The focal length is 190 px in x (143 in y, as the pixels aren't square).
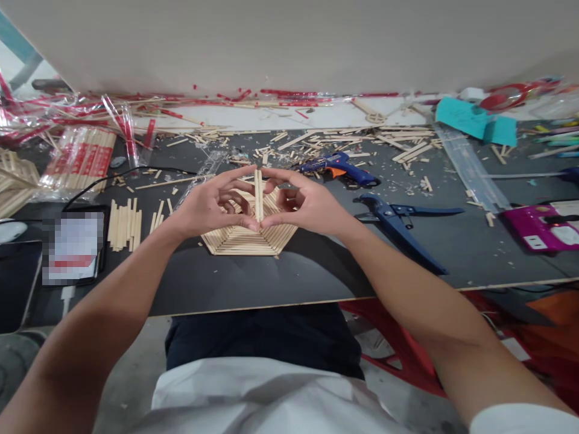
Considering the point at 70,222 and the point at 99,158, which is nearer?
the point at 70,222

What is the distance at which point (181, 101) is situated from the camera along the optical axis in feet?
1.339

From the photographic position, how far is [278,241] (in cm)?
31.0

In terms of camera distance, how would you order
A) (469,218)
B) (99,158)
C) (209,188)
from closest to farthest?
(209,188) → (99,158) → (469,218)

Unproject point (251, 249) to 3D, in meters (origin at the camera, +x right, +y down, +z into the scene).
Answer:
(-0.059, 0.068, 0.294)

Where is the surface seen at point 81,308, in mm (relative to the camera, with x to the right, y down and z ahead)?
(-225, 134, 161)

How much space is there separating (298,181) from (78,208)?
0.362 metres

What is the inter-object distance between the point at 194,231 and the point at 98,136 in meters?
0.364

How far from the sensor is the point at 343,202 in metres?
0.389

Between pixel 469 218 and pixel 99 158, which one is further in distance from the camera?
pixel 469 218

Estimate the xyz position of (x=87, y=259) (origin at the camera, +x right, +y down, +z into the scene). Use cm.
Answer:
(-28.5, 8.1, 21.4)

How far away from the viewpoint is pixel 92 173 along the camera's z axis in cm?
27.2

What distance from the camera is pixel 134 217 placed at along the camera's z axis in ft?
0.899

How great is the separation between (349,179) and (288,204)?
19.0cm

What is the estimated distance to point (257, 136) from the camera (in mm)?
423

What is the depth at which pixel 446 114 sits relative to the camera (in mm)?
539

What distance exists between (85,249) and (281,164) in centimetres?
41.1

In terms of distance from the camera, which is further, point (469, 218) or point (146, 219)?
point (469, 218)

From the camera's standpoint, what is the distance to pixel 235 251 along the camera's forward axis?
0.288m

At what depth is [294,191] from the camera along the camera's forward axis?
28.6 cm

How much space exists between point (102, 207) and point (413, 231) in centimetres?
53.1

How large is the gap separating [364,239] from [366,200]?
148mm

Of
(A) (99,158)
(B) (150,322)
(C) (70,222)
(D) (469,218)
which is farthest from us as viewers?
(B) (150,322)
